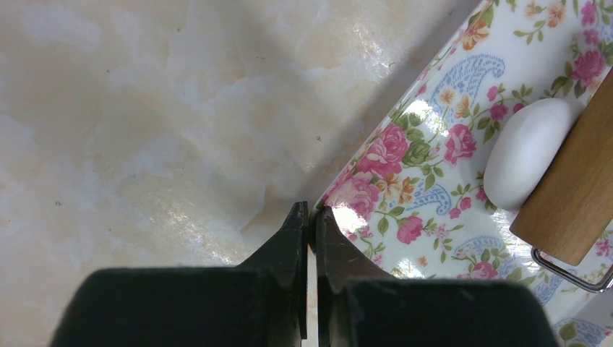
> Which sits further from the lens, pixel (364, 234) or pixel (152, 152)?
A: pixel (364, 234) B: pixel (152, 152)
A
> Find the distance between pixel (81, 204) and the camera.
A: 7.0 centimeters B: 13.4 centimeters
B
> Would pixel (569, 189) be more than 20 centimeters from the camera in this shot?
A: Yes B: No
B
